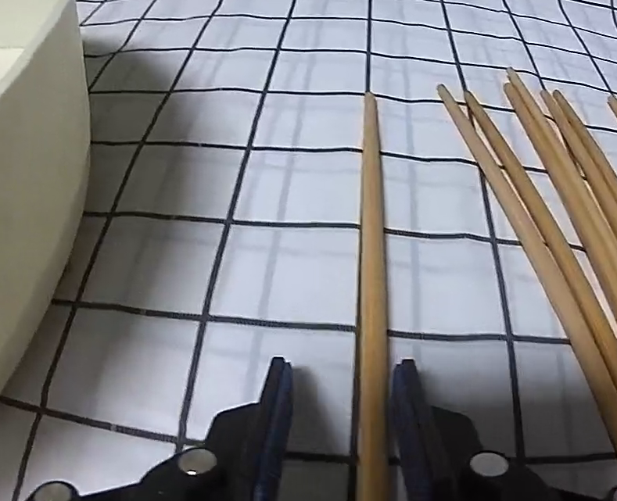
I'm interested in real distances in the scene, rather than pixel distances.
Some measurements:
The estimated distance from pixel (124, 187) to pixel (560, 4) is 0.315 meters.
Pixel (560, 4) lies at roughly 0.281 meters from the camera.
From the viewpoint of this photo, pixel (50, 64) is 0.108 meters away.
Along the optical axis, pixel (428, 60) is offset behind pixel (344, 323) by 0.087 meters.
